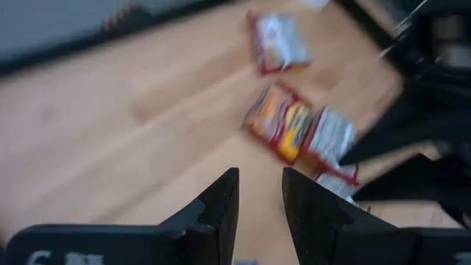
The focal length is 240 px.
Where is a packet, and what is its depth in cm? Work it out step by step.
Location: (278, 118)
Edges: (257, 101), (304, 137)
Span in the image = √((304 - 257)² + (137 - 101)²) = 59 px
Actual span ≈ 10.3 cm
Depth = focal length · actual span / span in the image = 240 · 10.3 / 59 = 41.9 cm
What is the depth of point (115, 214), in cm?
29.3
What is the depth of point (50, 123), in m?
0.307
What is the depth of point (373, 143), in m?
0.167
